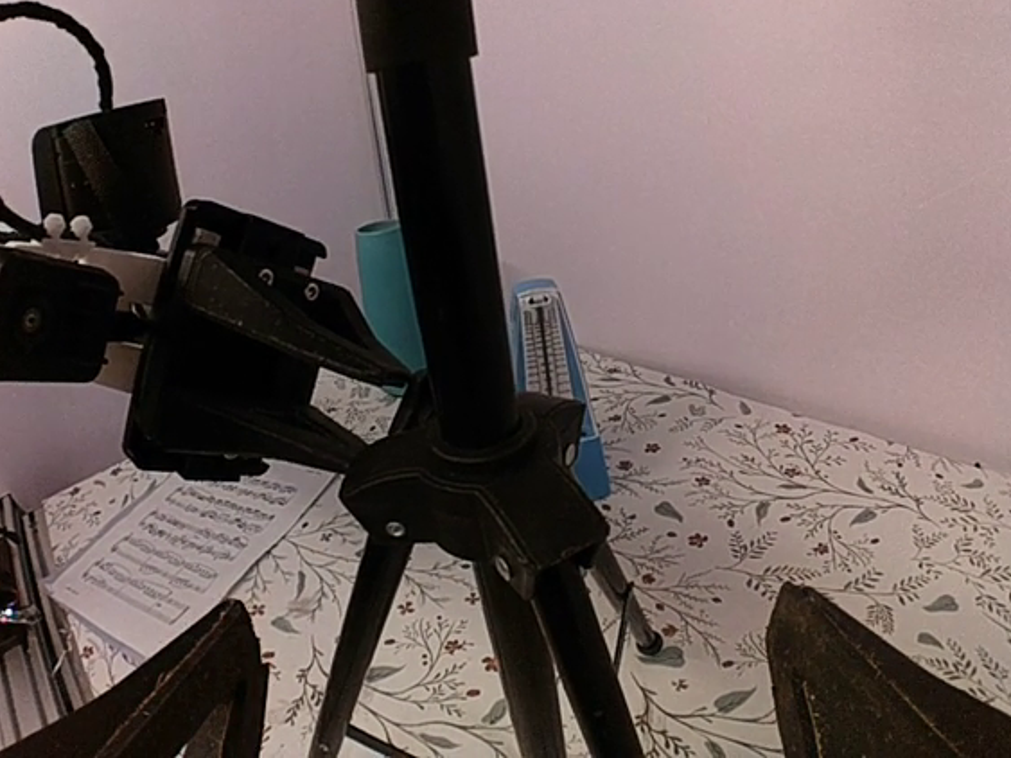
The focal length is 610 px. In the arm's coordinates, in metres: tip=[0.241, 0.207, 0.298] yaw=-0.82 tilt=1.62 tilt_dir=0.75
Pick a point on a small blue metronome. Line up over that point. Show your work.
Small blue metronome: at (552, 372)
Where the gripper would land: below the picture
Error right in the picture: about 0.017 m
Error up in the picture: about 0.402 m
Picture right, in the arm's axes = (cos(yaw), sin(yaw)) = (cos(-0.82), sin(-0.82)) = (0.682, -0.731)
Picture up, in the arm's axes = (-sin(yaw), cos(yaw)) = (0.731, 0.682)
Move = error right * picture right + error up * picture up = 0.017 * (0.682, -0.731) + 0.402 * (0.731, 0.682) = (0.305, 0.262) m
Goal = tip + move = (0.241, 0.207) + (0.305, 0.262) = (0.546, 0.469) m
Distance to move = sqrt(0.305^2 + 0.262^2) = 0.402 m
Lined up before moving (within 0.02 m)? 0.402 >= 0.02, so no
